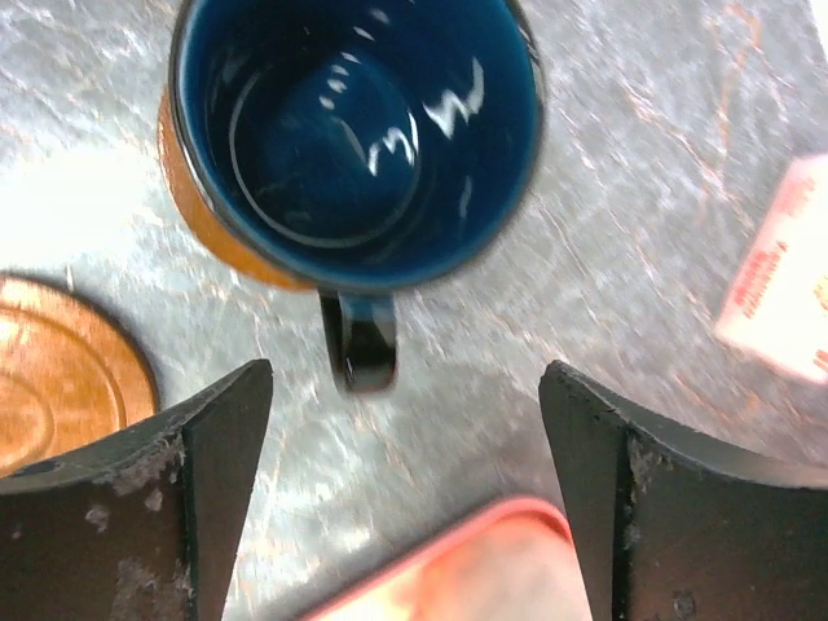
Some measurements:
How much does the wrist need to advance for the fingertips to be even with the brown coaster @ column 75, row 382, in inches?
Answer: 0.7
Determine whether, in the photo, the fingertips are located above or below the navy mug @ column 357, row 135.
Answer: below
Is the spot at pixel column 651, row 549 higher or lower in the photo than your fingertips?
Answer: lower
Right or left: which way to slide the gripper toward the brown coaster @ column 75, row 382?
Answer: left
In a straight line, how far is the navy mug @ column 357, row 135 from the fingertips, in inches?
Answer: 3.9
